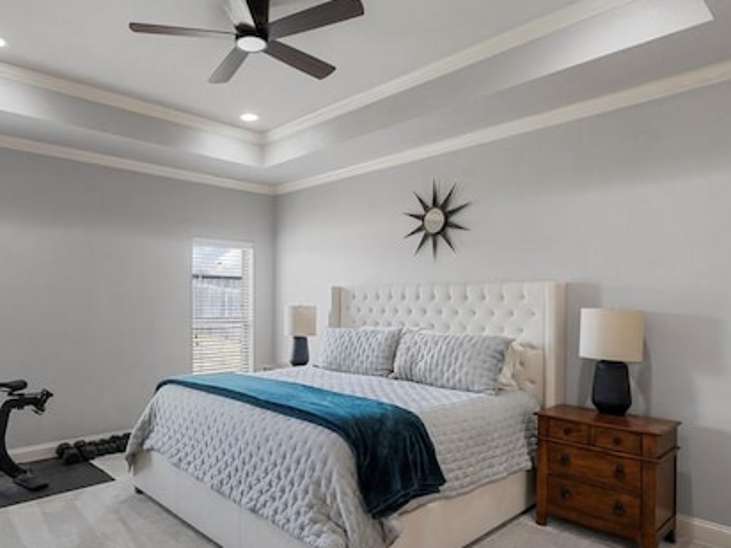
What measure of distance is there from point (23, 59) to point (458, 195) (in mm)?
3373

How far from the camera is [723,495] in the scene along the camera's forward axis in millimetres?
3172

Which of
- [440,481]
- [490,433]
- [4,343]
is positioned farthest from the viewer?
[4,343]

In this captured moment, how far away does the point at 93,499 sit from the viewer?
3.24 metres

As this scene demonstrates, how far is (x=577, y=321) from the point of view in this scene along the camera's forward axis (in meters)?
3.73

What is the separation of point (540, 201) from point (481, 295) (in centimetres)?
80

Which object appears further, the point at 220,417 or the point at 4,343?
the point at 4,343

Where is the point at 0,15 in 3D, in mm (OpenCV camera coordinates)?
(-2076, -1476, 2742)

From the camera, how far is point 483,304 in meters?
4.12

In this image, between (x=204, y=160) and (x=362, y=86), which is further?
(x=204, y=160)

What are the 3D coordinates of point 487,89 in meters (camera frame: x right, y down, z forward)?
(0.75, -1.18, 3.52)

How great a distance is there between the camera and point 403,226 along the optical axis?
189 inches

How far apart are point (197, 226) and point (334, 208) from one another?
1451 mm

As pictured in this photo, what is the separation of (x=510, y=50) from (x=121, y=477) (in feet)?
13.2

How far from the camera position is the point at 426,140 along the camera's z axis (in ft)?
14.5

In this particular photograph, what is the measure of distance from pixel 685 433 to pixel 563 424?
73 cm

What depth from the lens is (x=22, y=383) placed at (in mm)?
3543

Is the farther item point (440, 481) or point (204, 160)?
point (204, 160)

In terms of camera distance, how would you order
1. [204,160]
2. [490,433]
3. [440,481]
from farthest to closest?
[204,160]
[490,433]
[440,481]

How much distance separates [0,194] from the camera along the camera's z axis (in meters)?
3.89

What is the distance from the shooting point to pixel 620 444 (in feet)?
9.93

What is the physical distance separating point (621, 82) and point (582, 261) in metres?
1.13

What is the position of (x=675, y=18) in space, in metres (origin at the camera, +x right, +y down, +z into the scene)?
(1.50, -1.25, 2.84)
